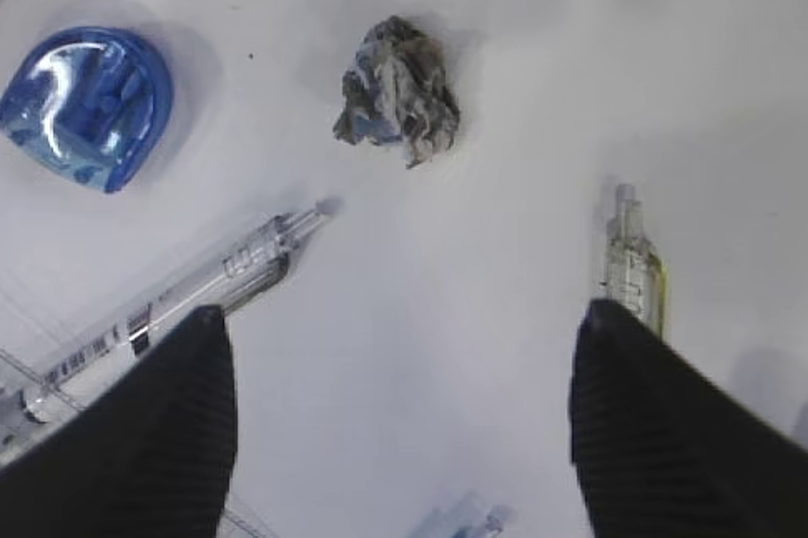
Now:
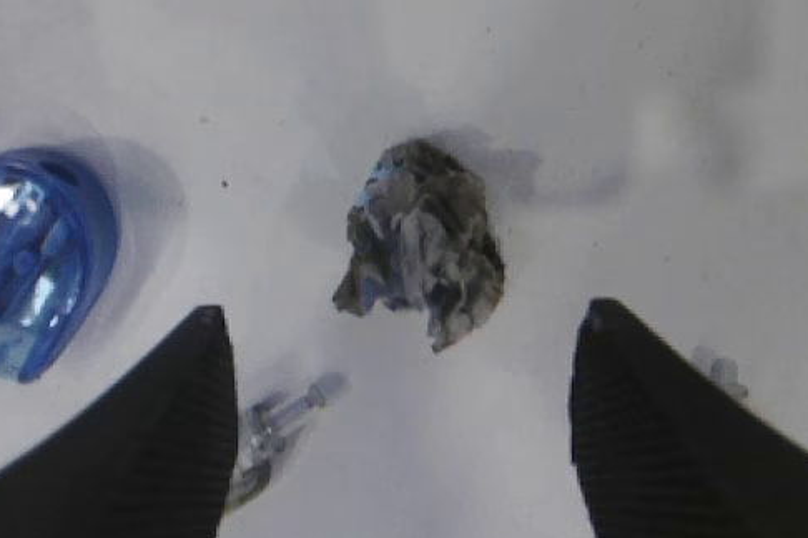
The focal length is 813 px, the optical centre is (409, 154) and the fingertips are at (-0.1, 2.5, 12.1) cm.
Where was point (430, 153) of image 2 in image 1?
[402, 25]
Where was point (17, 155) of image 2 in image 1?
[101, 27]
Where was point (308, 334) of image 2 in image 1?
[314, 165]
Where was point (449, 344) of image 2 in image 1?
[418, 163]
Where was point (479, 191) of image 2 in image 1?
[438, 51]
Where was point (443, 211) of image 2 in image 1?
[411, 64]
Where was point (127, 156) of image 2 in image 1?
[178, 35]
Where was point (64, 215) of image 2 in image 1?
[138, 68]
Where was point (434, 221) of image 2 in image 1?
[405, 68]
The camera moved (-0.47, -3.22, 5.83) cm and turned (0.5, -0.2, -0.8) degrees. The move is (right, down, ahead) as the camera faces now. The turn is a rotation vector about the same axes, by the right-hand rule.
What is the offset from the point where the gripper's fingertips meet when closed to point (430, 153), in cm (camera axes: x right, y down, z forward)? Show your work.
Match in image 1: (402, 25)
Lens distortion: small
Corrected for the turn = (402, 25) rotated by (-0.5, 0.2, 0.8) degrees = (407, 32)
Shift in y = 32 − 153 = -121 px
Pixels from centre = 32 − 154 = -122 px
Depth = (focal length × move down − pixels from centre × move ahead) / shift = (813 × (-3.22) − (-122) × 5.83) / (-121) = (-2617.86 − (-711.26)) / (-121) = -1906.6 / (-121) = 15.8 cm
Right of the camera = (x − centre x) × depth / focal length = (430 − 409) × 15.8 / 813 = 0.4 cm
Down from the camera = (y − centre y) × depth / focal length = (153 − 154) × 15.8 / 813 = 0.0 cm
From the fingertips = (right, down, depth) − fingertips = (0.4, 0.0, 15.8) − (-0.1, 2.5, 12.1) = (0.5, -2.5, 3.7) cm
Between the fingers? no
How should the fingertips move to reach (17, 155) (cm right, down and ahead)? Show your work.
Match in image 1: (101, 27)
Lens distortion: small
Corrected for the turn = (101, 27) rotated by (-0.5, 0.2, 0.8) degrees = (106, 30)
Shift in y = 30 − 155 = -125 px
Pixels from centre = 30 − 154 = -124 px
Depth = (focal length × move down − pixels from centre × move ahead) / shift = (813 × (-3.22) − (-124) × 5.83) / (-125) = (-2617.86 − (-722.92)) / (-125) = -1894.94 / (-125) = 15.2 cm
Right of the camera = (x − centre x) × depth / focal length = (17 − 409) × 15.2 / 813 = -7.3 cm
Down from the camera = (y − centre y) × depth / focal length = (155 − 154) × 15.2 / 813 = 0.0 cm
From the fingertips = (right, down, depth) − fingertips = (-7.3, 0.0, 15.2) − (-0.1, 2.5, 12.1) = (-7.2, -2.5, 3.1) cm
Between the fingers? no
